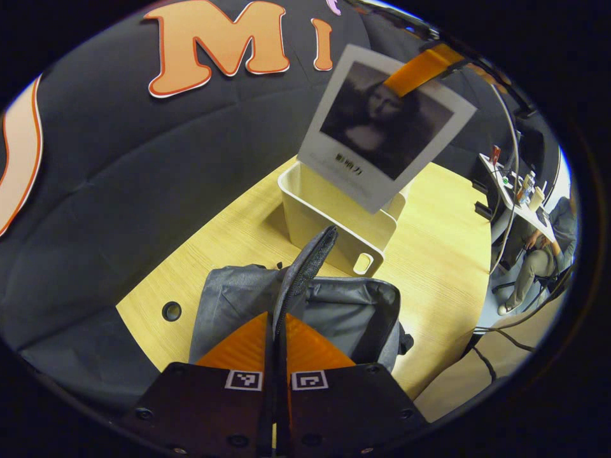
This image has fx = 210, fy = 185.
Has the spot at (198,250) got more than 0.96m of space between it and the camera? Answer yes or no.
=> no
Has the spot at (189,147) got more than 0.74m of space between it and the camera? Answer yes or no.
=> no
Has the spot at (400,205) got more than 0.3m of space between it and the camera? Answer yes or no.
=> yes
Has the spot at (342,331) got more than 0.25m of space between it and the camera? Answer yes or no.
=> yes
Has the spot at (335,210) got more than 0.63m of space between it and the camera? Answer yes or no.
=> no
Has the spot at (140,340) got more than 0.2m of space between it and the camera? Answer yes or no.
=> yes
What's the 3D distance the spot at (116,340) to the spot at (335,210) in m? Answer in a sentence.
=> The real-world distance between the spot at (116,340) and the spot at (335,210) is approximately 0.741m.
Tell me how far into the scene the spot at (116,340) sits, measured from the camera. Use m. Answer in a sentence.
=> Seen from the camera, the spot at (116,340) lies at a depth of 0.303m.
